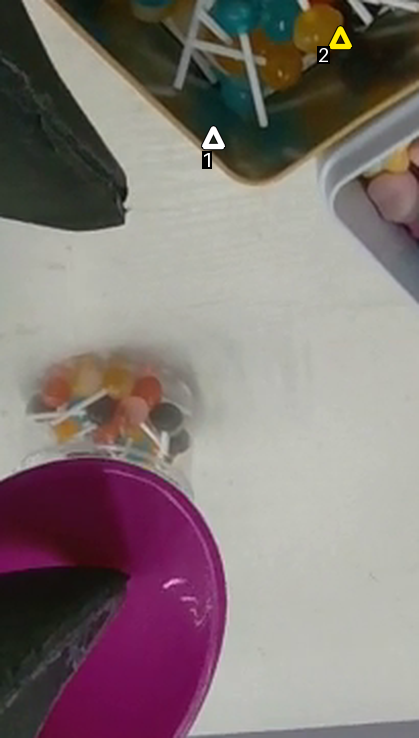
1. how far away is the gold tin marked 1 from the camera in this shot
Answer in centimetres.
About 27.3cm from the camera.
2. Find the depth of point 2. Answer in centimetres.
27.1cm, roughly.
